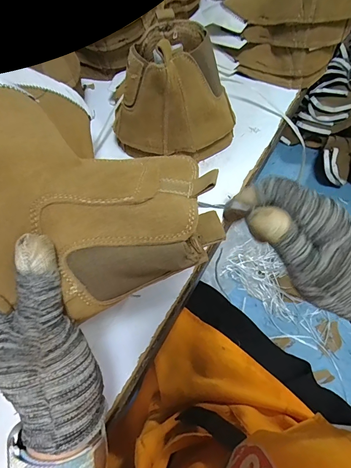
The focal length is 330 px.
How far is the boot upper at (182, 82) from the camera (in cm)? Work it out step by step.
Edge pixels: (175, 19), (174, 154)
Physical size ≈ 17.8 cm
Size in pixels = √((175 - 174)² + (154 - 19)²) = 135 px
Depth = focal length · physical size / size in pixels = 330 · 17.8 / 135 = 43.5 cm
